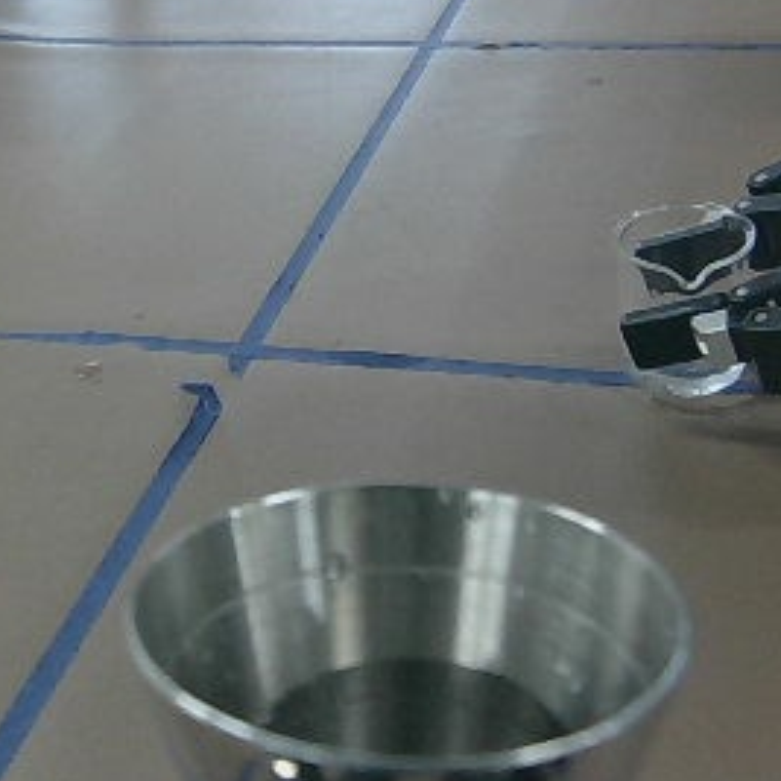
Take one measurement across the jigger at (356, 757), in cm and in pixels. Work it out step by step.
Real size ≈ 6.5 cm
Edge pixels: (171, 757), (639, 757)
Apparent size = 639 - 171 = 468 px
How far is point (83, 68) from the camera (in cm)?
91.9
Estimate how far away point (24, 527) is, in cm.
47.8
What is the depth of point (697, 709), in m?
0.38
